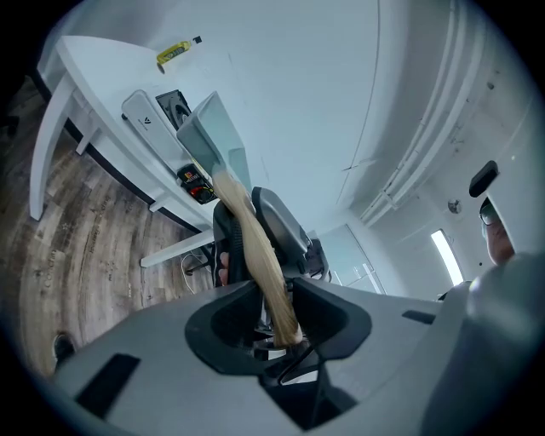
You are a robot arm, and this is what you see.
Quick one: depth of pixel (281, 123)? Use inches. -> 31
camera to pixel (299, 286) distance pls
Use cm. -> 9
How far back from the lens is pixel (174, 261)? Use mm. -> 988
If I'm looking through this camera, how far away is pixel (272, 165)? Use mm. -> 1076
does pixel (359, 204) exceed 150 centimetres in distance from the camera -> yes
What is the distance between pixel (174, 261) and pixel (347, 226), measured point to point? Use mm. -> 2995
